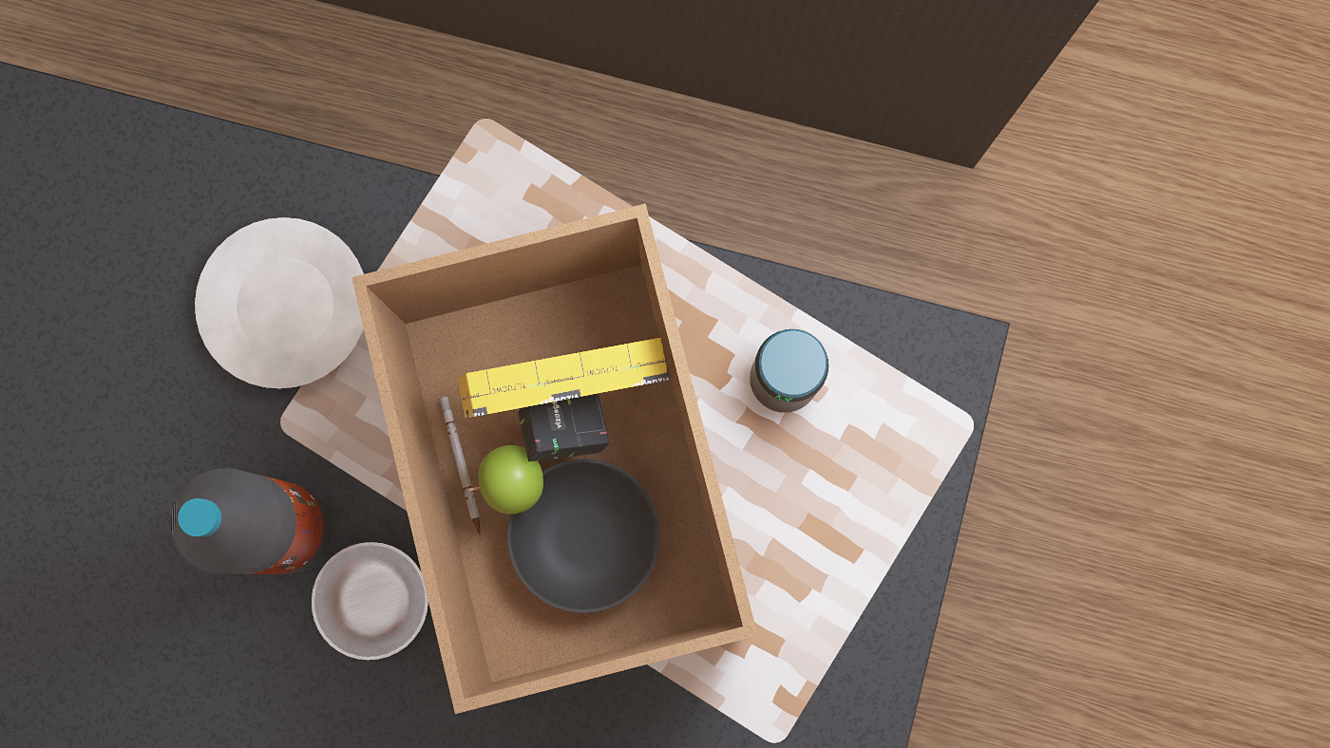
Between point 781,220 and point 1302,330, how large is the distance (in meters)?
0.751

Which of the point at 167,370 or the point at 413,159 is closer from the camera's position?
the point at 167,370

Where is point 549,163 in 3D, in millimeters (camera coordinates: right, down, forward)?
(-115, -210, 1668)

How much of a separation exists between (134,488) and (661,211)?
970 mm

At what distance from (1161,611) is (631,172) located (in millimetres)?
962

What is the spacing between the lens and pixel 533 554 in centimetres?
160.5

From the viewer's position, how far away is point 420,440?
1.531 meters

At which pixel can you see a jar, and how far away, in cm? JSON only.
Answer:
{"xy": [788, 370], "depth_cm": 151.6}

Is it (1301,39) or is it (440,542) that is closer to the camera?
(440,542)

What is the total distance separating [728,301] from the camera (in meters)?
1.651

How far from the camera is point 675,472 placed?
162.8 cm

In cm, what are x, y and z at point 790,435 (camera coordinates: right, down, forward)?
(12.3, 6.0, 163.5)

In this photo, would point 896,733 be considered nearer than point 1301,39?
Yes

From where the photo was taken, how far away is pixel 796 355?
151.8cm

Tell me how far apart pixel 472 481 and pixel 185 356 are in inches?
12.23

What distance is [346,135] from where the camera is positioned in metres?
2.392

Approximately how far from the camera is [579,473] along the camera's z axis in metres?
1.606

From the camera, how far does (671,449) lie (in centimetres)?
163.1
